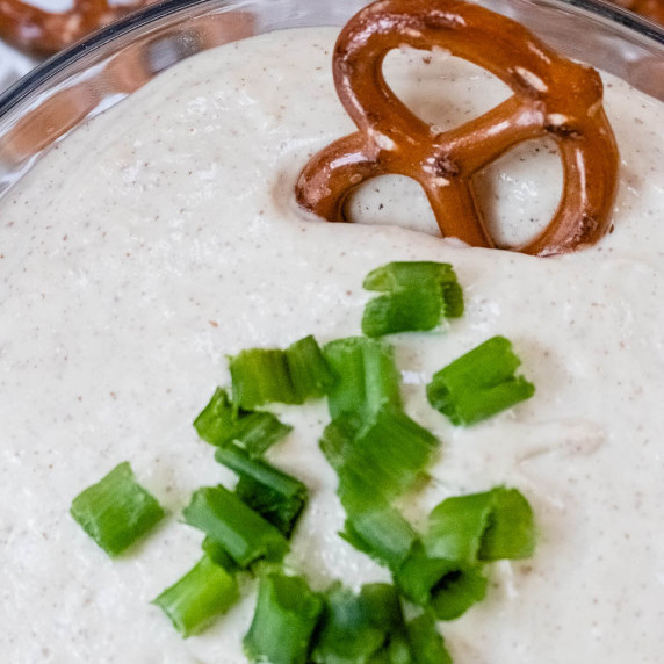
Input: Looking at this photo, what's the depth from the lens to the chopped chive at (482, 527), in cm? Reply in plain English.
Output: The distance between the lens and the chopped chive at (482, 527) is 17.5 cm.
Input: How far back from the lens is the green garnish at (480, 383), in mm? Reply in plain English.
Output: The green garnish at (480, 383) sits 183 mm from the camera.
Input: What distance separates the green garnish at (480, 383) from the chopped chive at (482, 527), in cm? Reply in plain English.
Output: The distance from the green garnish at (480, 383) to the chopped chive at (482, 527) is 2.0 cm.
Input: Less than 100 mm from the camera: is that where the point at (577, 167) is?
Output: nope
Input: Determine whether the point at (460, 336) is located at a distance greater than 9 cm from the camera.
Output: yep
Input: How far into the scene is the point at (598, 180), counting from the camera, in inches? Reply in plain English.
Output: In camera coordinates, the point at (598, 180) has a depth of 7.4 in.
